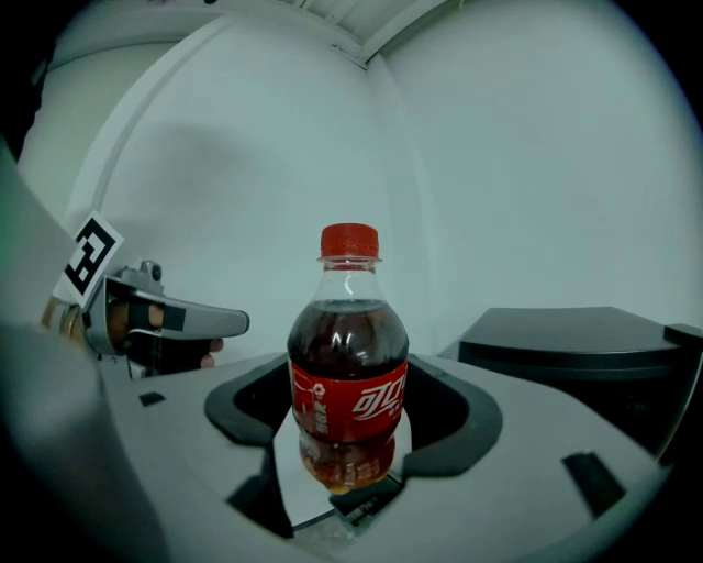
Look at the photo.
Estimate, in the real 3D scene, the distance from the spot at pixel (367, 217) to the small cola bottle at (346, 363).
Options: 58.5 centimetres | 19.1 centimetres | 33.4 centimetres
-> 58.5 centimetres
Depth estimate for the spot at pixel (390, 180), please.
Options: 64.7 centimetres | 91.7 centimetres | 184.3 centimetres | 130.0 centimetres
-> 64.7 centimetres
I want to know how far the small cola bottle at (346, 363) is from the camera.
Options: 8.2 centimetres | 3.8 centimetres | 2.6 centimetres | 5.6 centimetres
-> 5.6 centimetres
Can you see whether the spot at pixel (357, 398) or the spot at pixel (428, 222) is farther from the camera?
Options: the spot at pixel (428, 222) | the spot at pixel (357, 398)
-> the spot at pixel (428, 222)
Estimate, in the real 3D scene, the distance from the spot at pixel (357, 398) to the spot at pixel (352, 175).
Options: 65.3 centimetres | 25.9 centimetres | 41.1 centimetres | 16.3 centimetres
-> 65.3 centimetres
What's the depth of the spot at pixel (394, 238) in this frame?
Options: 113.7 centimetres | 63.7 centimetres | 35.7 centimetres
-> 63.7 centimetres
